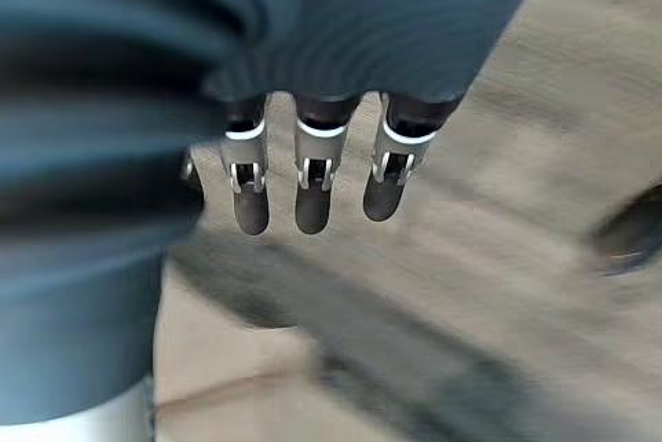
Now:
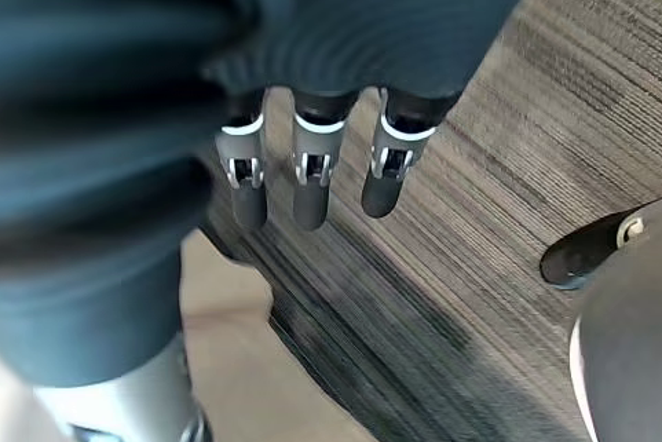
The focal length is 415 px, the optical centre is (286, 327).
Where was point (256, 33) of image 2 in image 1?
on the gripper
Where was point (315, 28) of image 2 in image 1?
on the gripper
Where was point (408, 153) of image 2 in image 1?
on the gripper
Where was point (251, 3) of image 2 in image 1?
on the gripper
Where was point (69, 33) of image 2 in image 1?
on the gripper
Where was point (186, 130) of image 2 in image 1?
on the gripper
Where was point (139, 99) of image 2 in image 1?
on the gripper
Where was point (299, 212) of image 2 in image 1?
on the gripper
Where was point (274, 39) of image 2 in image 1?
on the gripper
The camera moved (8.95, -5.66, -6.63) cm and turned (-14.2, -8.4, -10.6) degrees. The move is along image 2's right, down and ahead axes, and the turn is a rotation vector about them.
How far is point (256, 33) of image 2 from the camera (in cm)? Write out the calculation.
Match in image 1: it moves with the camera, so can't triangulate
Estimated depth ~ 5.7 cm
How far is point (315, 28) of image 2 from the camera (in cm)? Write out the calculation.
Match in image 1: it moves with the camera, so can't triangulate
Estimated depth ~ 6.0 cm
